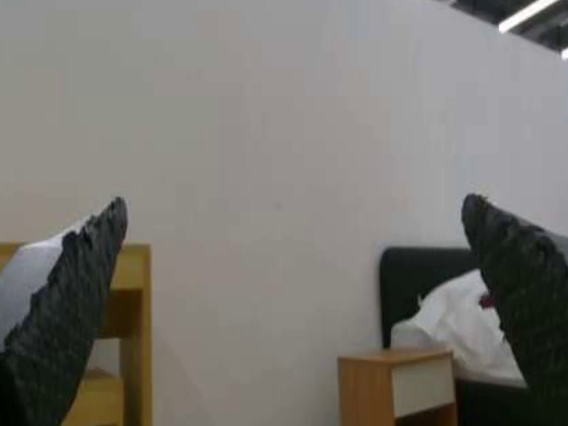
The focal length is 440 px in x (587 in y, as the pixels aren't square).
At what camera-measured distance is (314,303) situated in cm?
224.2

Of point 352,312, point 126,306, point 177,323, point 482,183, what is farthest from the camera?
point 482,183

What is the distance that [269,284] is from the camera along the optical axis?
2121 millimetres

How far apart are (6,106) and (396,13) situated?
2206mm

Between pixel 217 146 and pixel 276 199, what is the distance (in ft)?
1.16

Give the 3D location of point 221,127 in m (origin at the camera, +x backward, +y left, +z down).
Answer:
(-2.080, 0.296, -0.305)

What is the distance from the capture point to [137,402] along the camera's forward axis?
1297mm

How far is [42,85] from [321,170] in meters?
1.34

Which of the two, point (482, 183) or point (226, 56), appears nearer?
point (226, 56)

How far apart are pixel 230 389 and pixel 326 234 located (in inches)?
30.99

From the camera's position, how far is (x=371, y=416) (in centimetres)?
179.8

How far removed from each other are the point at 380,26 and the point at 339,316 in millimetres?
1351

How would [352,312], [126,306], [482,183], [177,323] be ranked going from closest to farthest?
[126,306], [177,323], [352,312], [482,183]

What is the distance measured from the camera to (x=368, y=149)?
2547 millimetres

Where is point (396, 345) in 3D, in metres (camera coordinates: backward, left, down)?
(-2.299, -0.583, 0.516)

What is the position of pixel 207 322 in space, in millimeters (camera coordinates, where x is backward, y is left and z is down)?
(-1934, 341, 364)

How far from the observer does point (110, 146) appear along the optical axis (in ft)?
5.92

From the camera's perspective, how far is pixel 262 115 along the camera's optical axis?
7.239ft

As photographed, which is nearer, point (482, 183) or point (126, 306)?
point (126, 306)

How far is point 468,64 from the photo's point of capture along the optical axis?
3109 millimetres

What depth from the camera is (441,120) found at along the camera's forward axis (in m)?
2.90

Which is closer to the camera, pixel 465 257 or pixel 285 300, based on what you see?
pixel 285 300

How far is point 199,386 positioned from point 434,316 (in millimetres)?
1116
